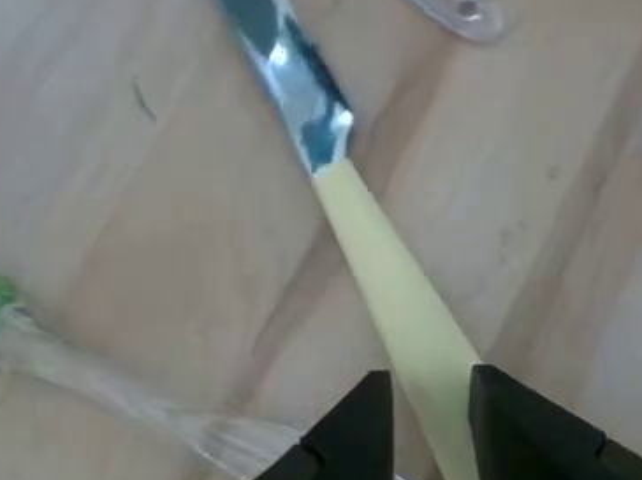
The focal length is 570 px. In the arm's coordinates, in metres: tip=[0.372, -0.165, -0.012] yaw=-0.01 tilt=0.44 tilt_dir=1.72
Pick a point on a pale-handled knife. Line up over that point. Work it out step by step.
Pale-handled knife: at (394, 301)
Where the gripper would land: (424, 388)
Error right in the image ≈ -0.006 m
Error up in the image ≈ 0.016 m
Image right, in the arm's axes = (cos(yaw), sin(yaw)) = (cos(-0.01), sin(-0.01)) = (1.000, -0.010)
Image up, in the arm's axes = (-sin(yaw), cos(yaw)) = (0.010, 1.000)
Move = error right × image right + error up × image up = -0.006 × (1.000, -0.010) + 0.016 × (0.010, 1.000) = (-0.006, 0.016) m
Target = tip + move = (0.372, -0.165) + (-0.006, 0.016) = (0.366, -0.149) m
Distance to move = √((-0.006)² + 0.016²) = 0.017 m
Lined up before the move (within 0.02 m)? 0.017 < 0.02, so yes
